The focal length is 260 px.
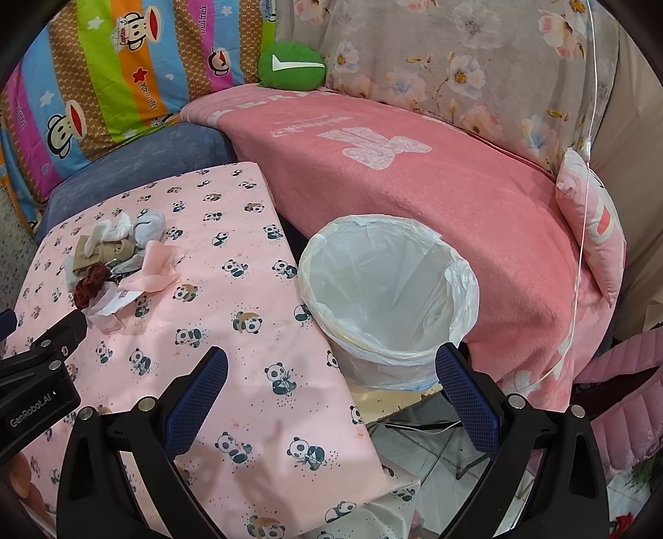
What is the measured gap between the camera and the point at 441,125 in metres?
0.775

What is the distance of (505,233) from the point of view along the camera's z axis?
39.1 cm

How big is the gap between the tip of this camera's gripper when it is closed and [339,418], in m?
0.137

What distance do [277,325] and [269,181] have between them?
0.498 metres

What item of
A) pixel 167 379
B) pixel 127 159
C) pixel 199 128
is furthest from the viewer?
pixel 199 128

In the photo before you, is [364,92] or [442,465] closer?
[442,465]

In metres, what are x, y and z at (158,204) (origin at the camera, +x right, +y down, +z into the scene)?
(-0.355, -0.152, 0.417)

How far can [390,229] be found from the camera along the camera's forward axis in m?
0.418

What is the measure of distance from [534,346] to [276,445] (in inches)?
16.67

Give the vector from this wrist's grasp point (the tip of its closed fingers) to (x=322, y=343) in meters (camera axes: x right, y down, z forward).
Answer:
(-0.013, 0.034, 0.147)

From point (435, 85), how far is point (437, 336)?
94.8 centimetres

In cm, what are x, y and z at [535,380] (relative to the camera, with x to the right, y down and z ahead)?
(37.4, 18.8, 33.9)

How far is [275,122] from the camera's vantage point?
61.6 centimetres

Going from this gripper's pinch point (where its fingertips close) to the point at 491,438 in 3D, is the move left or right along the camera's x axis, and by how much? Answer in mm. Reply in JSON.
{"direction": "right", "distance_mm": 49}

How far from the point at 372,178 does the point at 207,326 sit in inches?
14.84

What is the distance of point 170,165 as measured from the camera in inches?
25.05

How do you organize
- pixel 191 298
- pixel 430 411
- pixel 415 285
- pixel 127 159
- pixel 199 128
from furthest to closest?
pixel 430 411 → pixel 199 128 → pixel 127 159 → pixel 415 285 → pixel 191 298

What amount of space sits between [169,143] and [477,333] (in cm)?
106.2

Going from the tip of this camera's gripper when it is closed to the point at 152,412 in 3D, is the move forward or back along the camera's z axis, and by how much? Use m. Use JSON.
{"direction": "back", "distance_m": 0.070}

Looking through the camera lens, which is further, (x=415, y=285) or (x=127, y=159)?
(x=127, y=159)

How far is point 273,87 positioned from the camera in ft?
3.296

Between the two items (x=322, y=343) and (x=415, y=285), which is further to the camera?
(x=415, y=285)

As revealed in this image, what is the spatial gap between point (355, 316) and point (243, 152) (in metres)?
0.586

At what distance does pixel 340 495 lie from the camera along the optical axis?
17.4 centimetres

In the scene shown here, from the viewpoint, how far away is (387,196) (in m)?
0.441

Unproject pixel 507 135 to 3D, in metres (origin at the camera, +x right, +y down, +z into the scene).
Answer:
(0.637, -0.525, 0.666)

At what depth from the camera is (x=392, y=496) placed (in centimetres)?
19.4
